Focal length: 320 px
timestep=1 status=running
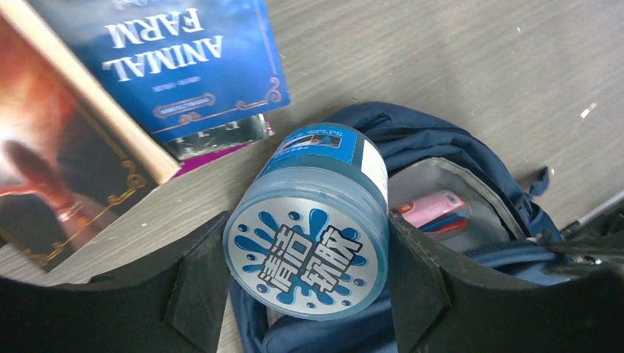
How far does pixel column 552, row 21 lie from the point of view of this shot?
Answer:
14.2in.
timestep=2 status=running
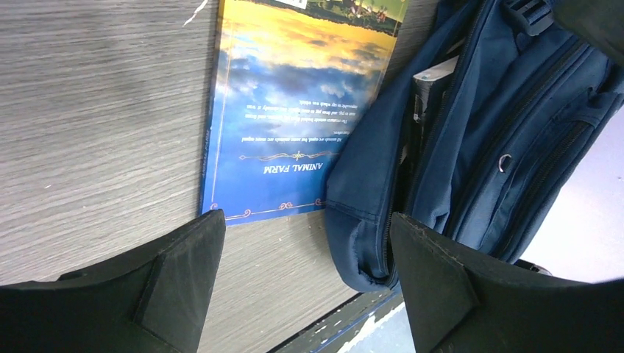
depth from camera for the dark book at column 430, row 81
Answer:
9.8in.
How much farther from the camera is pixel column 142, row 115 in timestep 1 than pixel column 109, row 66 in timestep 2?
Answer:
1.7in.
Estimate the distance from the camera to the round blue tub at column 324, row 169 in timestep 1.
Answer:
4.5in.
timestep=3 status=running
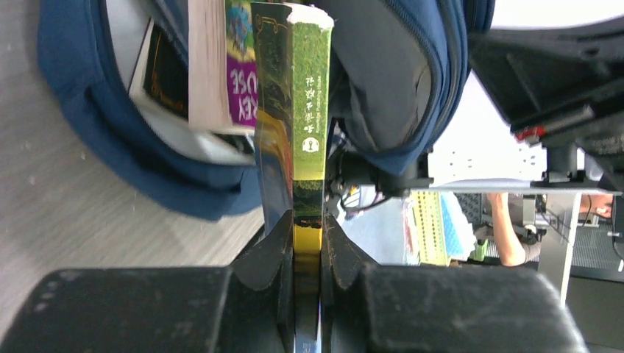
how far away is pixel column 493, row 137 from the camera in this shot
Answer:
19.1in.
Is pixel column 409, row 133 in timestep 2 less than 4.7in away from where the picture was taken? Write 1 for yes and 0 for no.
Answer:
0
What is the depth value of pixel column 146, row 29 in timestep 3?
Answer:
9.6in.
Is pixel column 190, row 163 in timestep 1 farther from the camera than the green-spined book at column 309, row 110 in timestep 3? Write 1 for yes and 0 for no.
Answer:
1
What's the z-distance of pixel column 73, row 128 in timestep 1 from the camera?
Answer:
7.0in.
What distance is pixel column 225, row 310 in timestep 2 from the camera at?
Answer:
12.0in.
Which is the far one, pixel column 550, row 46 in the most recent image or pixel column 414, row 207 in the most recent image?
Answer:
Pixel column 414, row 207 in the most recent image.
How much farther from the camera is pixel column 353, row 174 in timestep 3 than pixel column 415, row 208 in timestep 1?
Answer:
9.5in.
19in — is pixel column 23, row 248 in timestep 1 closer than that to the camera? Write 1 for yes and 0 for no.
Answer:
1
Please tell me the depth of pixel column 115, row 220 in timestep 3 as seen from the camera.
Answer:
10.0in.
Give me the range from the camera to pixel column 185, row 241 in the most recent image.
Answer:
12.1in.
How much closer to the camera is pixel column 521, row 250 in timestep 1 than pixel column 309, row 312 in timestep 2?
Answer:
7.9in.
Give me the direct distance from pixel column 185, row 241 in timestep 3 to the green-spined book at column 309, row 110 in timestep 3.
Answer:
10.5in.
